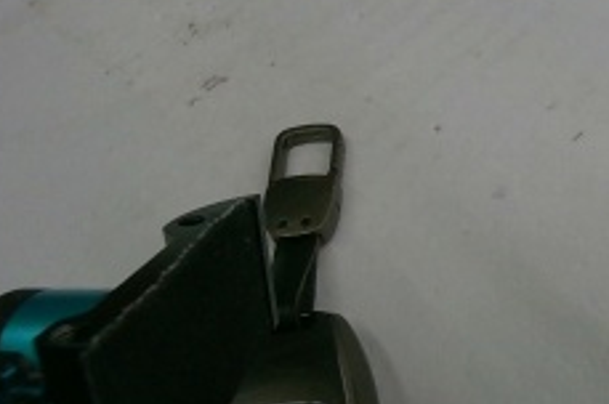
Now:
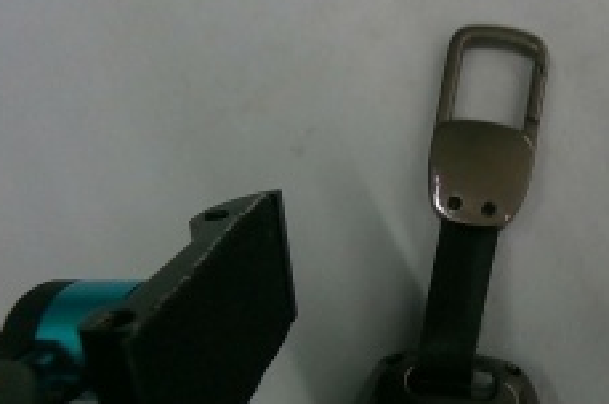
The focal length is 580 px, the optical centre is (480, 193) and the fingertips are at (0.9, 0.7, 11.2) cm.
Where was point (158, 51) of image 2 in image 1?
[72, 198]
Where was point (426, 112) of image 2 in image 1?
[263, 184]
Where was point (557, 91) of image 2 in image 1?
[355, 157]
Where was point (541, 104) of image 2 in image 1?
[341, 162]
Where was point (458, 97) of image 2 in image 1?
[285, 172]
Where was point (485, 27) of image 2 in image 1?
[298, 128]
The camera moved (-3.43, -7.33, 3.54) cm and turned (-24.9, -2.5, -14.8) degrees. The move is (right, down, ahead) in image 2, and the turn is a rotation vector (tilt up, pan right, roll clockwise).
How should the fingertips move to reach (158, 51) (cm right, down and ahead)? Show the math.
Match in image 1: (72, 198)
Lens distortion: small
Without the rotation = (72, 198) rotated by (24.9, 2.5, 14.8) degrees = (103, -183)
Parallax in y = -183 - 51 = -234 px
Pixels from centre = -183 - 193 = -376 px
Depth = (focal length · move down - pixels from centre · move ahead) / parallax = (580 · (-7.33) - (-376) · 3.54) / (-234) = (-4251.4 - (-1331.04)) / (-234) = -2920.36 / (-234) = 12.5 cm
Right of the camera = (x - centre x) · depth / focal length = (158 - 480) · 12.5 / 580 = -6.9 cm
Down from the camera = (y - centre y) · depth / focal length = (51 - 193) · 12.5 / 580 = -3.1 cm
Offset = (right, down, depth) - fingertips = (-6.9, -3.1, 12.5) - (0.9, 0.7, 11.2) = (-7.8, -3.8, 1.3) cm
Would closing now pinch that exact spot? no
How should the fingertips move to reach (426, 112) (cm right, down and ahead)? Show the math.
Match in image 1: (263, 184)
Lens distortion: small
Without the rotation = (263, 184) rotated by (24.9, 2.5, 14.8) degrees = (311, -144)
Parallax in y = -144 - 112 = -256 px
Pixels from centre = -144 - 193 = -337 px
Depth = (focal length · move down - pixels from centre · move ahead) / parallax = (580 · (-7.33) - (-337) · 3.54) / (-256) = (-4251.4 - (-1192.98)) / (-256) = -3058.42 / (-256) = 11.9 cm
Right of the camera = (x - centre x) · depth / focal length = (426 - 480) · 11.9 / 580 = -1.1 cm
Down from the camera = (y - centre y) · depth / focal length = (112 - 193) · 11.9 / 580 = -1.7 cm
Offset = (right, down, depth) - fingertips = (-1.1, -1.7, 11.9) - (0.9, 0.7, 11.2) = (-2.0, -2.4, 0.7) cm
Would closing now pinch that exact spot? no
